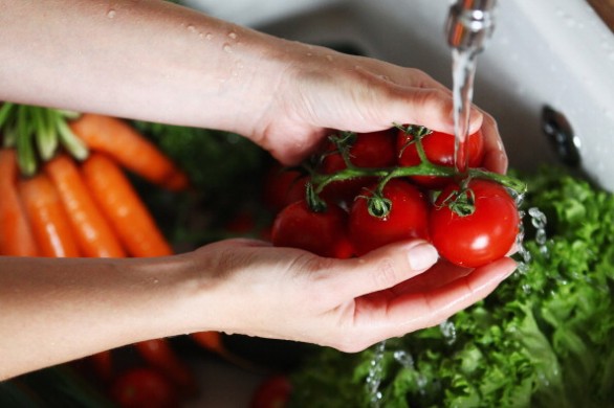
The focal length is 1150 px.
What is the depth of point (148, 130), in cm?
88.5
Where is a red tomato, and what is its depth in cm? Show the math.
Position in the image: (476, 226)
Edges: (436, 247), (514, 204)
Size in the image = √((514 - 436)² + (247 - 204)²) = 89 px
Physical size ≈ 4.7 cm
Distance from the camera = focal length × physical size / size in the image = 1150 × 4.7 / 89 = 60.7 cm
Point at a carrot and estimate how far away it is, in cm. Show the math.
Position in the image: (128, 149)
Edges: (78, 118), (187, 185)
Size in the image = √((187 - 78)² + (185 - 118)²) = 128 px
Physical size ≈ 9.5 cm
Distance from the camera = focal length × physical size / size in the image = 1150 × 9.5 / 128 = 85.4 cm
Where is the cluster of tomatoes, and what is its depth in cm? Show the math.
Position in the image: (397, 199)
Edges: (278, 186), (514, 203)
Size in the image = √((514 - 278)² + (203 - 186)²) = 237 px
Physical size ≈ 13.0 cm
Distance from the camera = focal length × physical size / size in the image = 1150 × 13.0 / 237 = 63.1 cm
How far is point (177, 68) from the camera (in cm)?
70.4
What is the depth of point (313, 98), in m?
0.675
